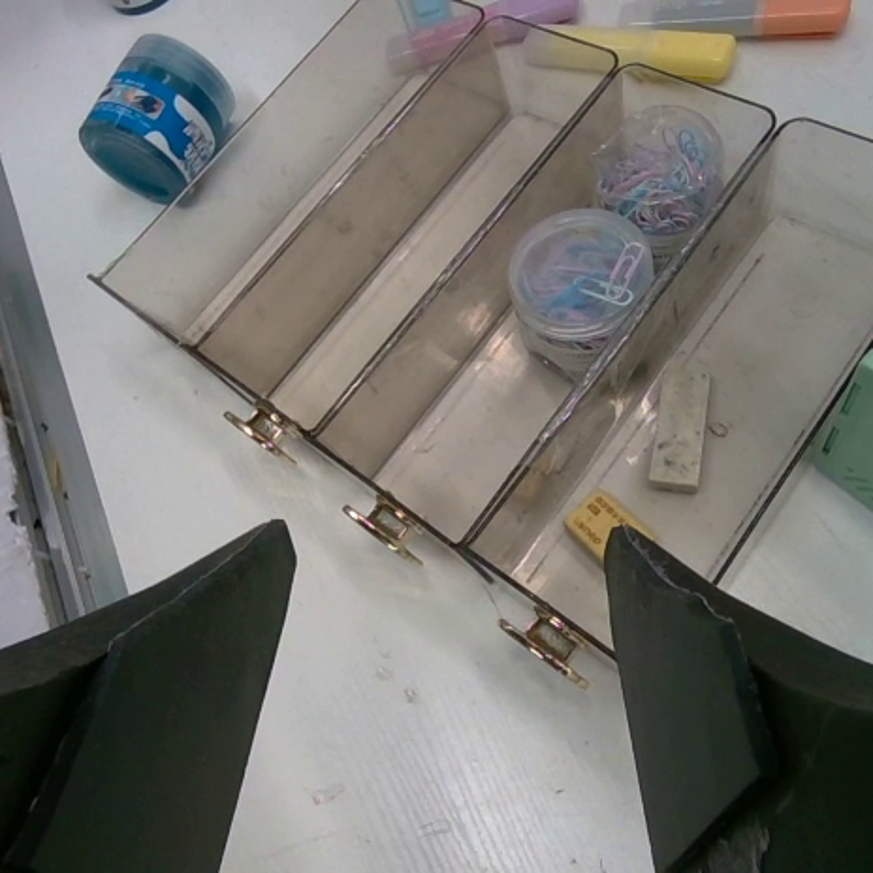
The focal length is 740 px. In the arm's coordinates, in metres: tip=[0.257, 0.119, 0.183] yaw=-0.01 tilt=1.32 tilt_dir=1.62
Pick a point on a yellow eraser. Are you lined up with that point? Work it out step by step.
Yellow eraser: at (593, 522)
Going straight down, the gripper lands at: (537, 653)
Error right in the picture: about 0.021 m
Error up in the picture: about 0.056 m
Picture right, in the arm's axes = (cos(yaw), sin(yaw)) = (cos(-0.01), sin(-0.01)) = (1.000, -0.010)
Picture up, in the arm's axes = (-sin(yaw), cos(yaw)) = (0.010, 1.000)
Move = error right * picture right + error up * picture up = 0.021 * (1.000, -0.010) + 0.056 * (0.010, 1.000) = (0.022, 0.056) m
Target = tip + move = (0.257, 0.119) + (0.022, 0.056) = (0.279, 0.175) m
Length of the move = sqrt(0.022^2 + 0.056^2) = 0.060 m
Lined up (within 0.02 m)? 0.060 >= 0.02, so no
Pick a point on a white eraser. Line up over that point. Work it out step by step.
White eraser: at (685, 396)
Going straight down, the gripper lands at: (537, 653)
Error right in the picture: about 0.064 m
Error up in the picture: about 0.110 m
Picture right, in the arm's axes = (cos(yaw), sin(yaw)) = (cos(-0.01), sin(-0.01)) = (1.000, -0.010)
Picture up, in the arm's axes = (-sin(yaw), cos(yaw)) = (0.010, 1.000)
Move = error right * picture right + error up * picture up = 0.064 * (1.000, -0.010) + 0.110 * (0.010, 1.000) = (0.065, 0.109) m
Target = tip + move = (0.257, 0.119) + (0.065, 0.109) = (0.322, 0.228) m
Length of the move = sqrt(0.065^2 + 0.109^2) = 0.127 m
Lined up already (within 0.02 m)? 0.127 >= 0.02, so no
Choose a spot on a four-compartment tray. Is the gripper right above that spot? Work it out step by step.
Four-compartment tray: at (330, 264)
Going straight down, the gripper lands at: (537, 653)
Error right in the picture: about -0.099 m
Error up in the picture: about 0.192 m
Picture right, in the arm's axes = (cos(yaw), sin(yaw)) = (cos(-0.01), sin(-0.01)) = (1.000, -0.010)
Picture up, in the arm's axes = (-sin(yaw), cos(yaw)) = (0.010, 1.000)
Move = error right * picture right + error up * picture up = -0.099 * (1.000, -0.010) + 0.192 * (0.010, 1.000) = (-0.097, 0.193) m
Target = tip + move = (0.257, 0.119) + (-0.097, 0.193) = (0.160, 0.312) m
Length of the move = sqrt((-0.097)^2 + 0.193^2) = 0.216 m
Lined up (within 0.02 m)? 0.216 >= 0.02, so no
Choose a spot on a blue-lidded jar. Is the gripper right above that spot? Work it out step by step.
Blue-lidded jar: at (153, 130)
Going straight down, the gripper lands at: (537, 653)
Error right in the picture: about -0.206 m
Error up in the picture: about 0.287 m
Picture right, in the arm's axes = (cos(yaw), sin(yaw)) = (cos(-0.01), sin(-0.01)) = (1.000, -0.010)
Picture up, in the arm's axes = (-sin(yaw), cos(yaw)) = (0.010, 1.000)
Move = error right * picture right + error up * picture up = -0.206 * (1.000, -0.010) + 0.287 * (0.010, 1.000) = (-0.203, 0.289) m
Target = tip + move = (0.257, 0.119) + (-0.203, 0.289) = (0.054, 0.408) m
Length of the move = sqrt((-0.203)^2 + 0.289^2) = 0.353 m
Lined up (within 0.02 m)? 0.353 >= 0.02, so no
